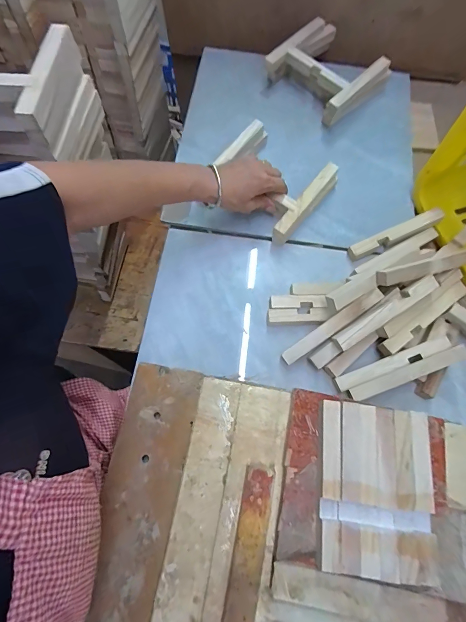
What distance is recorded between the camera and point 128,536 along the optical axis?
349 mm

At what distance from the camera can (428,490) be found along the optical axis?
31.8cm

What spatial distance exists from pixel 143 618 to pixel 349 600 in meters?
0.202

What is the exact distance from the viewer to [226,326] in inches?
17.95

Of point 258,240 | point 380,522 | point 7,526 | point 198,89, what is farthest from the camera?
point 198,89

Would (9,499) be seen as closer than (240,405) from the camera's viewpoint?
Yes

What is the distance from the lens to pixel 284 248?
0.507 m

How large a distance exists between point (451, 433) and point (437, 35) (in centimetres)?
71.5

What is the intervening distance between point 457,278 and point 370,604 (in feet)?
1.282

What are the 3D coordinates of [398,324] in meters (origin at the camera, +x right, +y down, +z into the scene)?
(0.211, 0.018, 0.420)

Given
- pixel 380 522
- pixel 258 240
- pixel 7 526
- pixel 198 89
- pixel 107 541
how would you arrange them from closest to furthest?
1. pixel 7 526
2. pixel 380 522
3. pixel 107 541
4. pixel 258 240
5. pixel 198 89

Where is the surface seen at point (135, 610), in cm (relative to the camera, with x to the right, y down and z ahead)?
(-9.8, 30.2, 33.0)

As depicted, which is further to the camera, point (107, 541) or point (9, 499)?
point (107, 541)

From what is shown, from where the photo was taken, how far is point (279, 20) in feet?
2.149

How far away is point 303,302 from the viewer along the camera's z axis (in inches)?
17.90

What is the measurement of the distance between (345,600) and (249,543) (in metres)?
0.099

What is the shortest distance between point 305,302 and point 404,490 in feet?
0.789

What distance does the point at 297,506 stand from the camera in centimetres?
32.8

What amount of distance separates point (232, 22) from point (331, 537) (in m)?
0.862

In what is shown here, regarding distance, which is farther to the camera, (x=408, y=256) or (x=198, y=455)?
(x=408, y=256)

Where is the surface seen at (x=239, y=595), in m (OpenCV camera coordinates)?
(0.006, 0.262, 0.302)

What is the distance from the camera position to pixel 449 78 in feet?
2.225

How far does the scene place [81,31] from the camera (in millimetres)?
507
